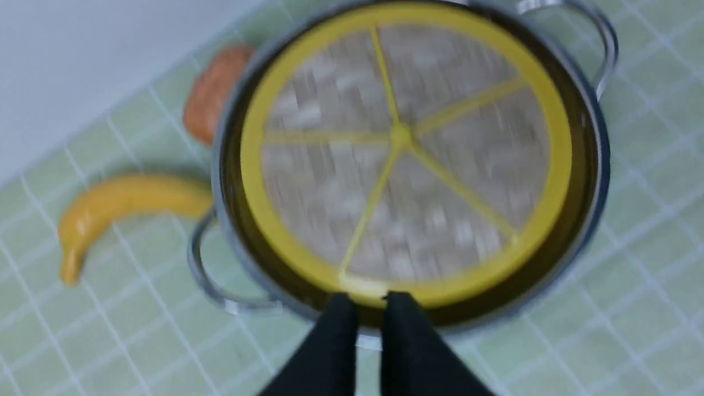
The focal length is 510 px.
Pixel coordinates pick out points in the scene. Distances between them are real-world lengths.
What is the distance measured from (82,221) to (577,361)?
407mm

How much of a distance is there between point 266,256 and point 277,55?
5.64 inches

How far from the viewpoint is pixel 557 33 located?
1.374ft

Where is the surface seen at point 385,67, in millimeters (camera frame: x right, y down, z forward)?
(22, -86, 336)

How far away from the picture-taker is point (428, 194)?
1.024 ft

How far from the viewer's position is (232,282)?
0.42 meters

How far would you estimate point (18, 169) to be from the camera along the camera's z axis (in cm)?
45.2

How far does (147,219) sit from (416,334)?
0.39 metres

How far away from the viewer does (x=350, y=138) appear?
330 mm

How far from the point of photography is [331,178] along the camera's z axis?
0.33m

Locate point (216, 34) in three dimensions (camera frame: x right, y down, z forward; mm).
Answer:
(-117, -141, 447)

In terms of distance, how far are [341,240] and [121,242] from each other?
0.22m

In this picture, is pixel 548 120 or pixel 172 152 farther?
pixel 172 152

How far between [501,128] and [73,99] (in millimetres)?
341

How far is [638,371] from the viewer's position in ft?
1.23

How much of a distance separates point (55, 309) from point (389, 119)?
1.087 feet

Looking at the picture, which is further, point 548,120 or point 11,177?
point 11,177

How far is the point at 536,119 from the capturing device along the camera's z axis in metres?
0.32

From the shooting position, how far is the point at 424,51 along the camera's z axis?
333mm

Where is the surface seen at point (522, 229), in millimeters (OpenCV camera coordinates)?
(103, 19, 309)
